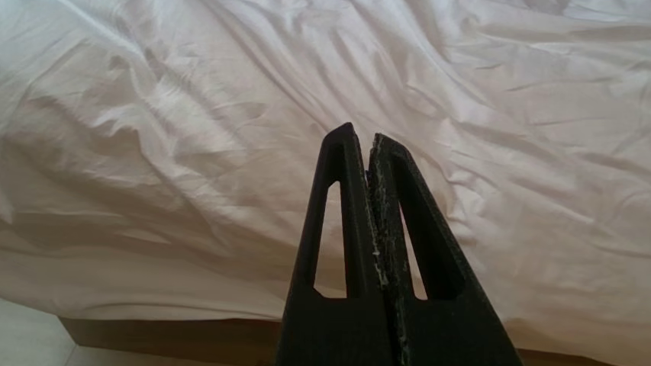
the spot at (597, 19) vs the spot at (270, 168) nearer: the spot at (270, 168)
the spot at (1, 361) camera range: 83.7 centimeters
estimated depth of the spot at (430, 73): 42.2 centimeters
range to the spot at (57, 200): 45.0 centimeters
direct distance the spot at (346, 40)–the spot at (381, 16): 5.2 centimeters
